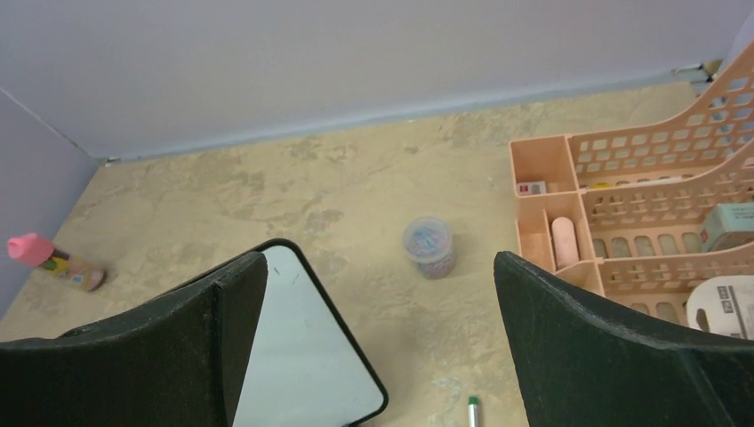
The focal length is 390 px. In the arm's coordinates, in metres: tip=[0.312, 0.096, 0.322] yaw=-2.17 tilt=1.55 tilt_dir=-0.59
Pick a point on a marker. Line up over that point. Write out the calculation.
Marker: pixel (472, 399)
Where the gripper would land: (468, 413)
Error right in the picture: about 0.007 m
Error up in the picture: about 0.012 m
Picture right, in the arm's axes = (cos(yaw), sin(yaw)) = (cos(-2.17), sin(-2.17)) = (-0.564, -0.826)
Picture up, in the arm's axes = (-sin(yaw), cos(yaw)) = (0.826, -0.564)
Move = error right * picture right + error up * picture up = 0.007 * (-0.564, -0.826) + 0.012 * (0.826, -0.564) = (0.006, -0.013) m
Target = tip + move = (0.312, 0.096) + (0.006, -0.013) = (0.318, 0.083) m
Length of the move = sqrt(0.006^2 + (-0.013)^2) = 0.014 m
Lined up already (within 0.02 m)? 0.014 < 0.02, so yes
